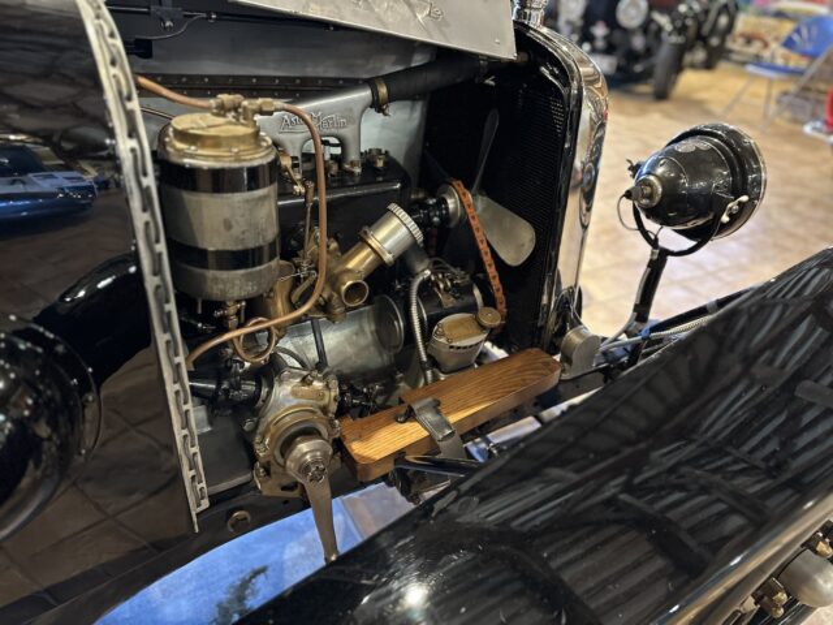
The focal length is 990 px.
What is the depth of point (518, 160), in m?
1.539
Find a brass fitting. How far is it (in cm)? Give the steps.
Position in the image: (368, 258)
Opposite edges: (327, 307), (408, 215)
Size in pixels = √((408 − 327)² + (307 − 215)²) = 123 px
Real size ≈ 16.5 cm
Depth = focal length × real size / size in pixels = 990 × 16.5 / 123 = 132.8 cm
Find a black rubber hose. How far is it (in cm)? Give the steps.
Position in the image: (424, 78)
Opposite edges: (372, 93), (483, 63)
Size in pixels = √((483 − 372)² + (93 − 63)²) = 115 px
Real size ≈ 16.7 cm
Depth = focal length × real size / size in pixels = 990 × 16.7 / 115 = 143.8 cm
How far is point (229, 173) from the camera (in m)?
1.035
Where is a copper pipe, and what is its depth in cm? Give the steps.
Position in the image: (320, 248)
Opposite edges: (193, 367), (320, 136)
Size in pixels = √((320 − 193)² + (367 − 136)²) = 264 px
Real size ≈ 31.3 cm
Depth = focal length × real size / size in pixels = 990 × 31.3 / 264 = 117.4 cm
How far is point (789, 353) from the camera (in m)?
1.233
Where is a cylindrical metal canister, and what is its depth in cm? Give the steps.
Position in the image: (219, 206)
Opposite edges: (206, 112), (231, 298)
Size in pixels = √((231 − 206)² + (298 − 112)²) = 188 px
Real size ≈ 20.0 cm
Depth = focal length × real size / size in pixels = 990 × 20.0 / 188 = 105.3 cm
